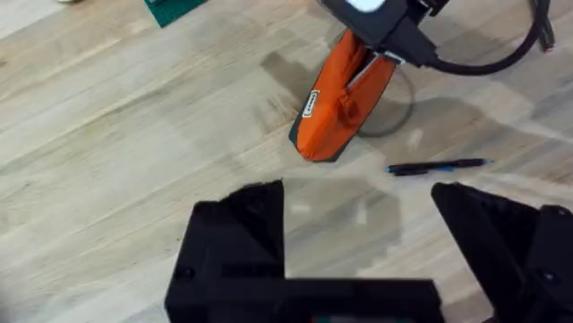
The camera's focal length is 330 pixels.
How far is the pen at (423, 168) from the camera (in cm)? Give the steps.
Real span ~ 14.1 cm
Edges: (387, 171), (488, 163)
Span in the image = sqrt((488 - 387)**2 + (171 - 163)**2) = 101 px
Distance from the camera = focal length * real span / span in the image = 330 * 14.1 / 101 = 46.1 cm
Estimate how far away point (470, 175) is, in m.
0.45
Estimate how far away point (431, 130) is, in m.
0.46
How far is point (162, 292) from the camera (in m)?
0.45
